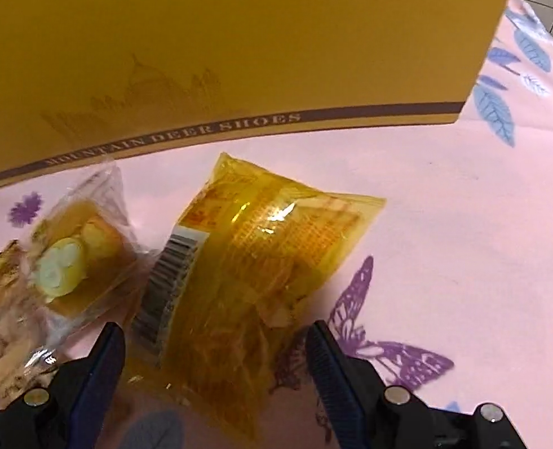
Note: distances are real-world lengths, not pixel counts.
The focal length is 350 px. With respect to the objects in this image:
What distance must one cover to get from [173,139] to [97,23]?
0.08m

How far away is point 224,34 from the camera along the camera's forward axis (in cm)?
11.1

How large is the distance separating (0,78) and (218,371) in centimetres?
14.9

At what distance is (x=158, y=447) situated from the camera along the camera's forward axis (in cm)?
12.0

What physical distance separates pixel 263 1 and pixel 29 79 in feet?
0.33

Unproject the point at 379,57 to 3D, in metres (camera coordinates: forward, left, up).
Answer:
(0.127, -0.044, 0.068)

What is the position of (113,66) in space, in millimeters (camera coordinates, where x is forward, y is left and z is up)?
(115, 62, 64)

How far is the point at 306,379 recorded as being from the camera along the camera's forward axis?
0.13m

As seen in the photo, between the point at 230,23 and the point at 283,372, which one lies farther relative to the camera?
the point at 283,372

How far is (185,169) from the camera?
0.558 feet

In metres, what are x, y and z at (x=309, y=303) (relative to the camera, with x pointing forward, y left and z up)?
(0.141, -0.014, -0.032)

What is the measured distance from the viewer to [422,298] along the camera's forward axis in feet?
0.45

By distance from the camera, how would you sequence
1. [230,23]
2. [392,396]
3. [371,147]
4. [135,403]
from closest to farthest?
1. [392,396]
2. [230,23]
3. [135,403]
4. [371,147]

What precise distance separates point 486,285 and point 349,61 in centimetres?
11.4

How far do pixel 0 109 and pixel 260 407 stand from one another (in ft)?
0.59

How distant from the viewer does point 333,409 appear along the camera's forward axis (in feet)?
0.29

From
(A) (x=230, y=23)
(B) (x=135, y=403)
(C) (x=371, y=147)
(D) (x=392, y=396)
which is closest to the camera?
(D) (x=392, y=396)

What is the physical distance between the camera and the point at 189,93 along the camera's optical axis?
13.8 centimetres

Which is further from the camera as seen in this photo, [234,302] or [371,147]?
[371,147]

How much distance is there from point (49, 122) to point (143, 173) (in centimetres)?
5.7

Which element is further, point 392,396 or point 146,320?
point 146,320

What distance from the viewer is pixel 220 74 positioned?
5.10 inches

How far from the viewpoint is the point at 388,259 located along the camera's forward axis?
14.6cm
